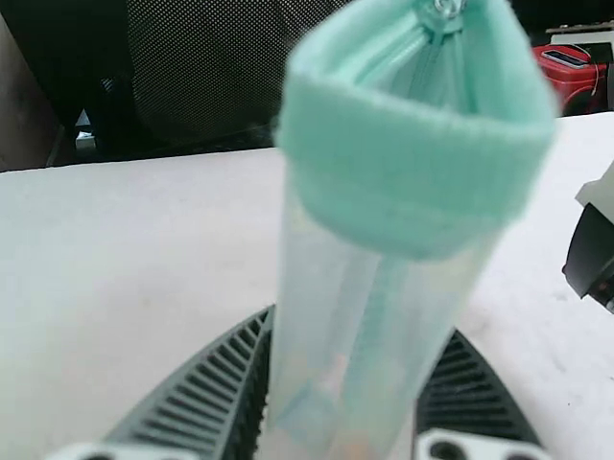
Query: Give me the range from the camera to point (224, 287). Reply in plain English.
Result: 11.5 inches.
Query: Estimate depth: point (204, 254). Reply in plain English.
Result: Depth: 12.4 inches.
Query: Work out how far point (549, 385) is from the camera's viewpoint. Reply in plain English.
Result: 9.4 inches or so.
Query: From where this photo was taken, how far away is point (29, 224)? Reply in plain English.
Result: I'd estimate 13.5 inches.
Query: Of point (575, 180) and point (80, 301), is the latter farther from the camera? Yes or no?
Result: no
